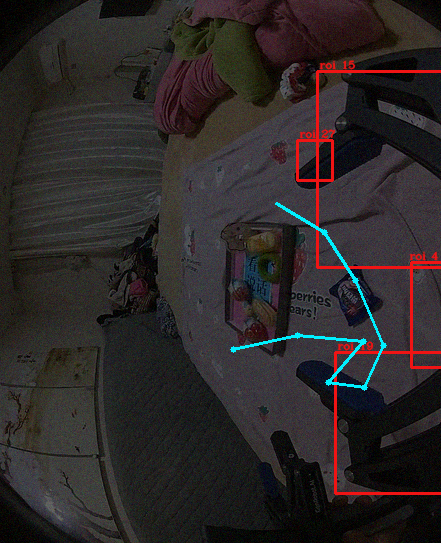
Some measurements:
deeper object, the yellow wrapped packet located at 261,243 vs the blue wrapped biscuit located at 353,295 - The yellow wrapped packet.
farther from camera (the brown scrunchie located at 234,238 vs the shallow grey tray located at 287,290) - The brown scrunchie.
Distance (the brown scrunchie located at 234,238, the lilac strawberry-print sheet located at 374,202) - 336 mm.
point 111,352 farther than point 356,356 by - 995 mm.
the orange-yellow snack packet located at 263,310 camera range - 464 mm.
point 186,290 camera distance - 1018 mm.
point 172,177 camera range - 1241 mm.
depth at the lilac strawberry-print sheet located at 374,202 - 244 mm.
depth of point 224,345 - 711 mm.
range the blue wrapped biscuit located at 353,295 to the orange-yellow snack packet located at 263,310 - 225 mm.
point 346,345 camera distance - 311 mm.
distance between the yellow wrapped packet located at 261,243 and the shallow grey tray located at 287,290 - 117 mm.
